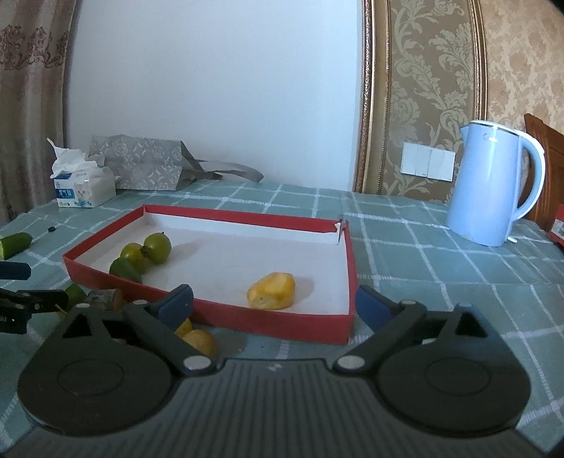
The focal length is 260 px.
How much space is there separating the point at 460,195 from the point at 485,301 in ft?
0.88

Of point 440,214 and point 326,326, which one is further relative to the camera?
point 440,214

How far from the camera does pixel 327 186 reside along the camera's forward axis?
83.2 cm

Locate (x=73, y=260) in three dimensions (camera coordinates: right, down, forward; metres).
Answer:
(-0.245, 0.046, 0.251)

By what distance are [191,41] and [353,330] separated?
95.9 cm

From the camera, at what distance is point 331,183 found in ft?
2.70

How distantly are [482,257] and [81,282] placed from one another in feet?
1.94

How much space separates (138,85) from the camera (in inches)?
31.68

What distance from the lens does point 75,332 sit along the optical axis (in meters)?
0.06

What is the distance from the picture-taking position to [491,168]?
365mm

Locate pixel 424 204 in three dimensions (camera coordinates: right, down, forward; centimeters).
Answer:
(38.0, -4.8, 58.6)

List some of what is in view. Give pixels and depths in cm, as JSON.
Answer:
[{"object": "light blue kettle", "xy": [494, 184], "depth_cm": 36.6}, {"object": "red tray", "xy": [282, 322], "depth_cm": 19.7}]

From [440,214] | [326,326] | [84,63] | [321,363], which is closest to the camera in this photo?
[321,363]

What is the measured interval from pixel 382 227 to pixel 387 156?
0.32 metres

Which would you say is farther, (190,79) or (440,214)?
(190,79)

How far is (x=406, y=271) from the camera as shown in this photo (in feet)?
1.03

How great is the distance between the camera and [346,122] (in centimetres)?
74.7

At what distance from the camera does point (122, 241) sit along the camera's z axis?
1.123ft
